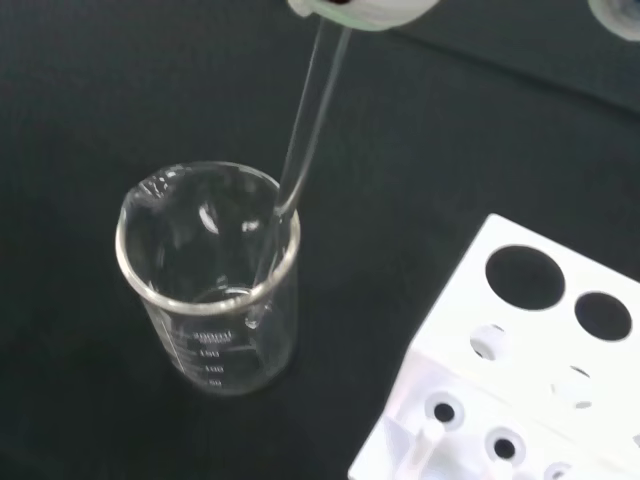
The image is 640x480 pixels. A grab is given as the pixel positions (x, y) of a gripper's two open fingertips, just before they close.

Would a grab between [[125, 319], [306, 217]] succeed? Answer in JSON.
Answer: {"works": true}

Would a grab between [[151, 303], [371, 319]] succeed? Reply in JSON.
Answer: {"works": false, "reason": "finger_hits_object"}

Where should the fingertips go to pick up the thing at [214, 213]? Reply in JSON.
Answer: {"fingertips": [[106, 288], [325, 243]]}

